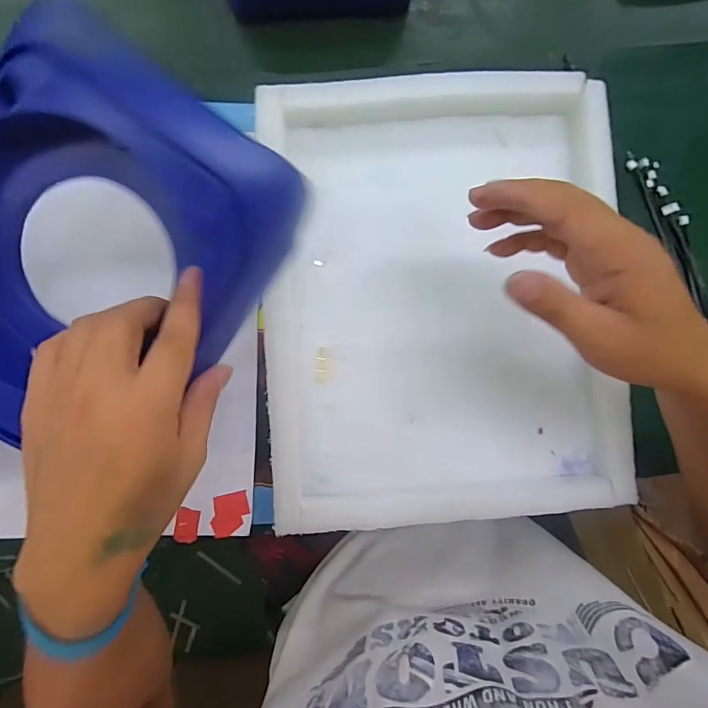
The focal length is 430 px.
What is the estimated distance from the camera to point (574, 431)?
36.0 centimetres

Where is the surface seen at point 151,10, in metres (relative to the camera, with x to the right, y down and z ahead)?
(-0.600, -1.023, 1.308)

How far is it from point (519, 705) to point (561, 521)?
1.059m

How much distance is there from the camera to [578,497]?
1.155ft

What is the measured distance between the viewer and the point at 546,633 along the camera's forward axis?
11.63 inches

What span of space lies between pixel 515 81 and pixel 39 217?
0.403 metres

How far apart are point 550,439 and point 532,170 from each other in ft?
0.761

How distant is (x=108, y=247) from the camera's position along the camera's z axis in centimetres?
39.3

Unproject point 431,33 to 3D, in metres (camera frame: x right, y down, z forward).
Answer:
(0.076, -0.312, 0.419)

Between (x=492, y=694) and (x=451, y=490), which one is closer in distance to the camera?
(x=492, y=694)

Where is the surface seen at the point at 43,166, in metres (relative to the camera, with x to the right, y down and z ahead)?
(-0.170, -0.103, 0.243)

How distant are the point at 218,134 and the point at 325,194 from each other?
19.4cm

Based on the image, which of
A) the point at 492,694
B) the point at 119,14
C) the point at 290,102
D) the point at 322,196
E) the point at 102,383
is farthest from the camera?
the point at 119,14

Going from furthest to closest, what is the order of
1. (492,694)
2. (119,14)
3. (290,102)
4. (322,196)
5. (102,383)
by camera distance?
(119,14) → (322,196) → (290,102) → (492,694) → (102,383)

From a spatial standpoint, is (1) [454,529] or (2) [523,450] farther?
(1) [454,529]

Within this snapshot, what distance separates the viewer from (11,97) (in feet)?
0.709

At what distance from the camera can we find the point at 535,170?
36.9 centimetres

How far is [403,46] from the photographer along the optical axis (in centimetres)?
42.5

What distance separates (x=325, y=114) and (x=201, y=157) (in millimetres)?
200

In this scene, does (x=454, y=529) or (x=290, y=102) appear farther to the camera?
(x=454, y=529)

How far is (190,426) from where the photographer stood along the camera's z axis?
251 millimetres

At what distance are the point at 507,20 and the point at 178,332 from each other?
43.4cm

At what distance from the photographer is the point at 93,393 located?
0.211m
